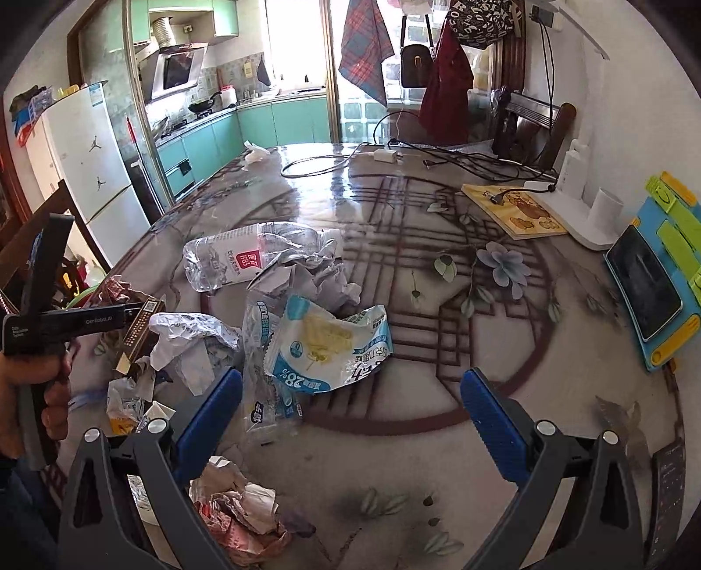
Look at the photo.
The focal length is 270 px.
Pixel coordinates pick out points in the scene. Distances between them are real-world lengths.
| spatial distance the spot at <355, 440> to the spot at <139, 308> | 227 millimeters |
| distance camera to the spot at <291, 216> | 375 millimeters |
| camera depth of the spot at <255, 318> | 184 millimeters |
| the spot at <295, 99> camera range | 2128 millimeters |
